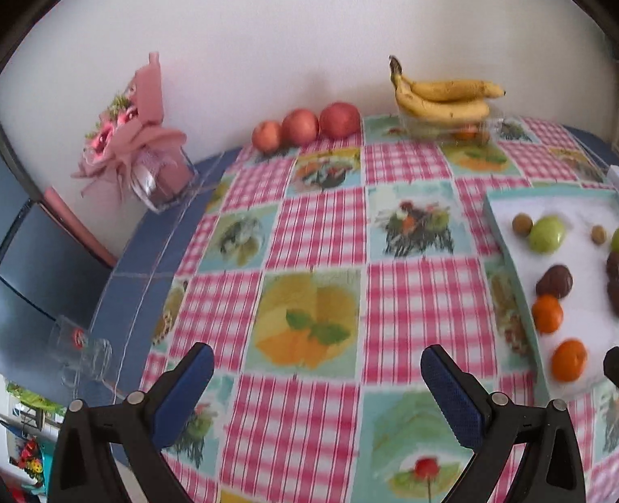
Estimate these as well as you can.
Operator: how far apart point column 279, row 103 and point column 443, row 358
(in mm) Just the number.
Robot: 566
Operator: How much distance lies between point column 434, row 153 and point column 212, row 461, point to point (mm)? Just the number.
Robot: 490
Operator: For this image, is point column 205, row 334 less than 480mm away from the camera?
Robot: Yes
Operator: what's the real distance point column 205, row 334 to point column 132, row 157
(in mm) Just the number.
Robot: 354
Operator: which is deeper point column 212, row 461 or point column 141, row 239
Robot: point column 141, row 239
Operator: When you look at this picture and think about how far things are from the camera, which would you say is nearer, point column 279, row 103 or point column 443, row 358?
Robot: point column 443, row 358
